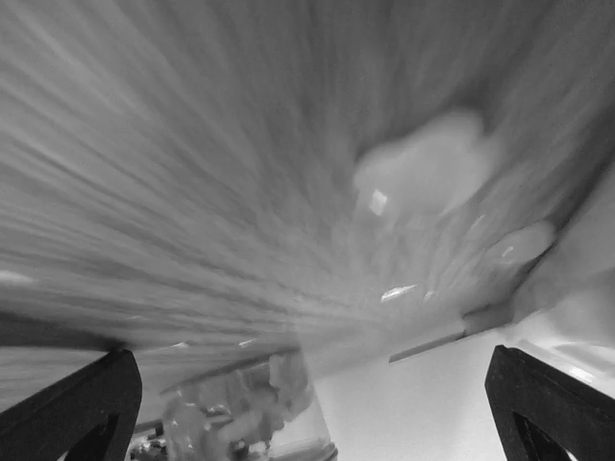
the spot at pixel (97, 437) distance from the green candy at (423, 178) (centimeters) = 8.6
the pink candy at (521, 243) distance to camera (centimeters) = 12.4
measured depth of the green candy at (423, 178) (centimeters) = 5.9
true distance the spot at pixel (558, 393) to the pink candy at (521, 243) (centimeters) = 6.7
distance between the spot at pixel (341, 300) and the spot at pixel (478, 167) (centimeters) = 7.2
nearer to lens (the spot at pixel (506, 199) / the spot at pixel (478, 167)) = spot at pixel (478, 167)
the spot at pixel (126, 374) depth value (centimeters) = 8.8
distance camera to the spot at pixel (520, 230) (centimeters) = 11.5
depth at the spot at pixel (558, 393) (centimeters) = 6.8
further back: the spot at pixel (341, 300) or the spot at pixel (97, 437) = spot at pixel (341, 300)
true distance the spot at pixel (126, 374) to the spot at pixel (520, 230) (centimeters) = 11.6
